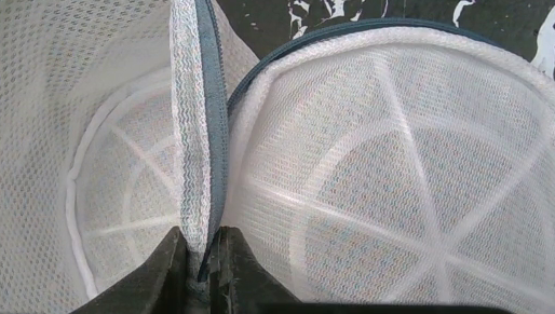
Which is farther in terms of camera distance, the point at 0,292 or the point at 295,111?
the point at 0,292

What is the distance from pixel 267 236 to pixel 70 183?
0.123m

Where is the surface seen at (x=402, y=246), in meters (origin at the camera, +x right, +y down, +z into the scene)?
(0.043, 0.032, 0.168)

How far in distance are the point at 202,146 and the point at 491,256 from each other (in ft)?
0.369

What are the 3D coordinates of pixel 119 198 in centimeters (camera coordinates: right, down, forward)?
(-8.2, 2.1, 23.5)

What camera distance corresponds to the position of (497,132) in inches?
7.04

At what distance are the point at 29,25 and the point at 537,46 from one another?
20.5 cm

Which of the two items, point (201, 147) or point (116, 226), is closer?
point (201, 147)

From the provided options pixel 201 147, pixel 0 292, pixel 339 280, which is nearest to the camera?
pixel 201 147

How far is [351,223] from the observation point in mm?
166

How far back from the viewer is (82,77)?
211 millimetres

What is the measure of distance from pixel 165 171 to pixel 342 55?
108 mm

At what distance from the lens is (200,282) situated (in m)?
0.127

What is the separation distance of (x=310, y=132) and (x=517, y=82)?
0.079 m

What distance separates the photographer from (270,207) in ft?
0.527

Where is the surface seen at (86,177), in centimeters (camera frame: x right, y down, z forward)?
(-9.8, 1.0, 23.2)

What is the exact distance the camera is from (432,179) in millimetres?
174

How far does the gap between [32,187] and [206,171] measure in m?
0.128

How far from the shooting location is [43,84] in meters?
0.201

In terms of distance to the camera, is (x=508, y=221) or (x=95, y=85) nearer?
(x=508, y=221)

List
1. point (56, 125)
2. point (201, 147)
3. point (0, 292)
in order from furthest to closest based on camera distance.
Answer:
1. point (56, 125)
2. point (0, 292)
3. point (201, 147)

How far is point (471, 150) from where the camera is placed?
6.96 inches

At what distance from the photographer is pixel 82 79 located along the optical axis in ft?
0.695
